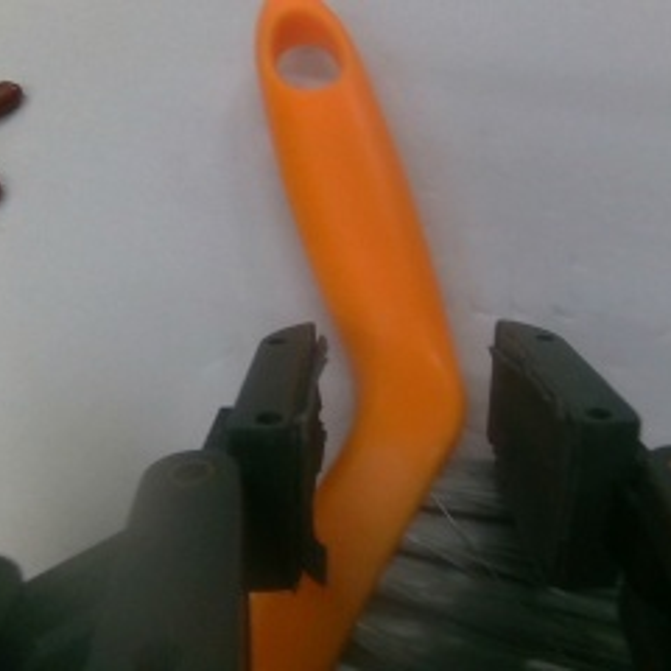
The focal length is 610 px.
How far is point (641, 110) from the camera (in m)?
0.14
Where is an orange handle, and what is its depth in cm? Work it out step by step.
Pixel: (336, 157)
Edge pixels: (356, 617), (362, 69)
Apparent size = sqrt((362 - 356)^2 + (617 - 69)^2) = 548 px
Real size ≈ 9.4 cm
Distance from the camera = focal length * real size / apparent size = 610 * 9.4 / 548 = 10.5 cm
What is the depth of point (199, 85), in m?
0.15
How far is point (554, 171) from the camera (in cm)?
13.6
